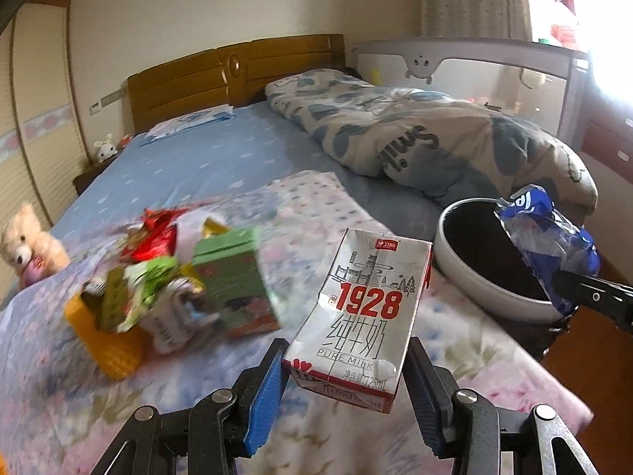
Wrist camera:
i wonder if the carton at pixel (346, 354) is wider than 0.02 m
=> Yes
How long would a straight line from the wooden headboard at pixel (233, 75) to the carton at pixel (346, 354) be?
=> I'd say 2.317 m.
